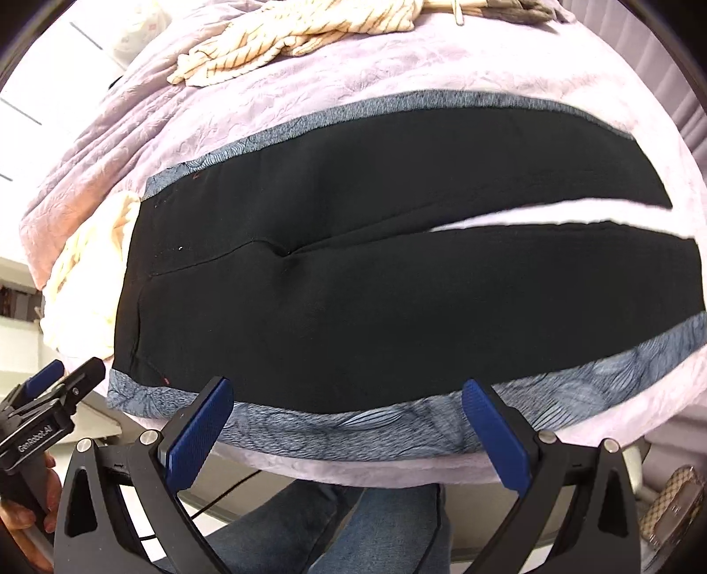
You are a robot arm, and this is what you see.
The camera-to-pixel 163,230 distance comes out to 279 millimetres.
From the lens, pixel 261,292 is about 223 millimetres away.
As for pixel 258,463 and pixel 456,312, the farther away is pixel 258,463.
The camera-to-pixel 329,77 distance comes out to 291 millimetres.
